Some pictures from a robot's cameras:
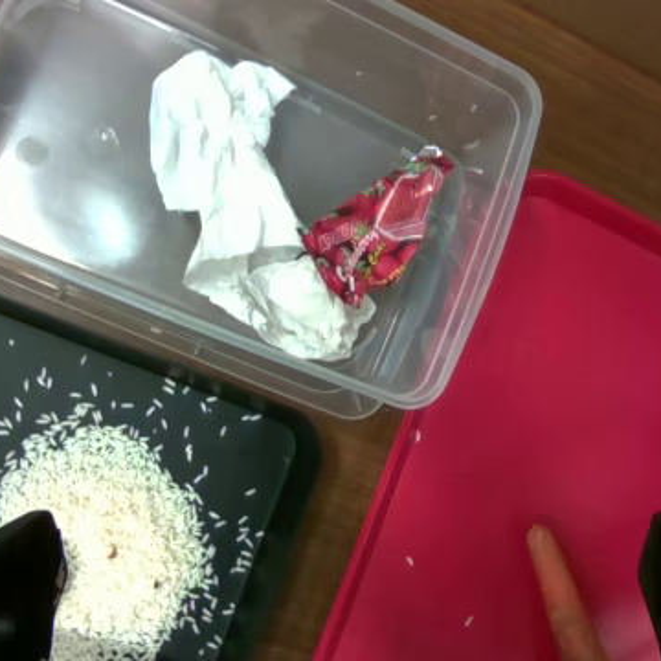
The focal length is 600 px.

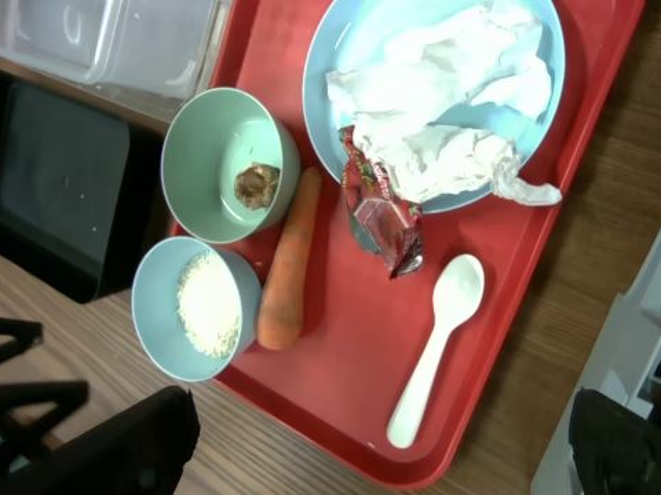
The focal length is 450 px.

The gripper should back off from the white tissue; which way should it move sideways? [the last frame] left
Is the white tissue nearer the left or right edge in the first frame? left
